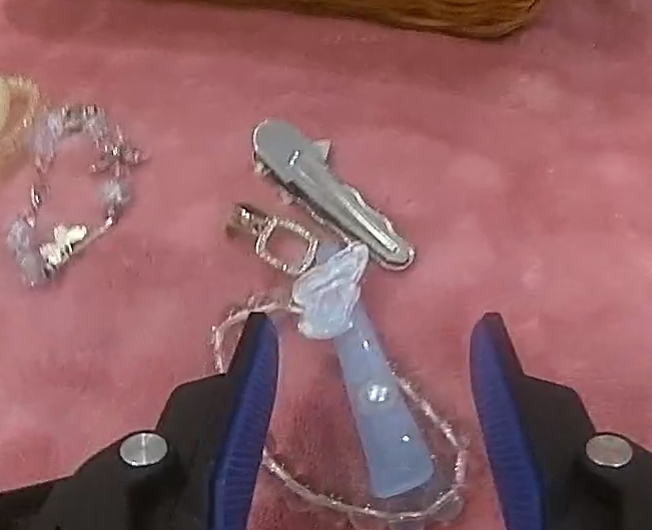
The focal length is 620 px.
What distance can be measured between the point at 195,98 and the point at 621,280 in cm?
14.6

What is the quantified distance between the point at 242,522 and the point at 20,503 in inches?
1.27

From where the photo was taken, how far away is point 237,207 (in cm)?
17.1

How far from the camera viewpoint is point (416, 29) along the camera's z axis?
212 mm

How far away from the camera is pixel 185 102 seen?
0.660ft

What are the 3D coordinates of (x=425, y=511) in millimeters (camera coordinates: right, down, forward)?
(20, 52, 121)

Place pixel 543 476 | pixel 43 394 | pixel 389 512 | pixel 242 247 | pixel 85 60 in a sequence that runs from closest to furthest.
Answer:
pixel 543 476, pixel 389 512, pixel 43 394, pixel 242 247, pixel 85 60

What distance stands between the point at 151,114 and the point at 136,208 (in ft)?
0.14

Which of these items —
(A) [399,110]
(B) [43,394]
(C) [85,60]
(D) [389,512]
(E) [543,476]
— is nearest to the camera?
(E) [543,476]

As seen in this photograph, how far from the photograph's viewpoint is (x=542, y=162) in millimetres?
173

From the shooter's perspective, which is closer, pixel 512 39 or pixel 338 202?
pixel 338 202

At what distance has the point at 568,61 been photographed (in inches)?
7.85

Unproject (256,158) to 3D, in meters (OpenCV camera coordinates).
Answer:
(-0.020, -0.031, 0.177)

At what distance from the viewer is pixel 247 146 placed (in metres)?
0.19

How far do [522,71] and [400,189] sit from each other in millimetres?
69

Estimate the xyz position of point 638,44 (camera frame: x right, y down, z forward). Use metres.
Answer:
(0.119, -0.082, 0.203)

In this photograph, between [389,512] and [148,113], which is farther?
[148,113]

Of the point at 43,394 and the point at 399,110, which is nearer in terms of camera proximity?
the point at 43,394

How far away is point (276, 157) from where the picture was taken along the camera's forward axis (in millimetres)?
170

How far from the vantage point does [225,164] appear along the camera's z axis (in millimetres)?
183

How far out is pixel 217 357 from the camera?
0.15 m

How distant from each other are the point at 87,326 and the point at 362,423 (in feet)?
0.25

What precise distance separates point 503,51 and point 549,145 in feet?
0.16
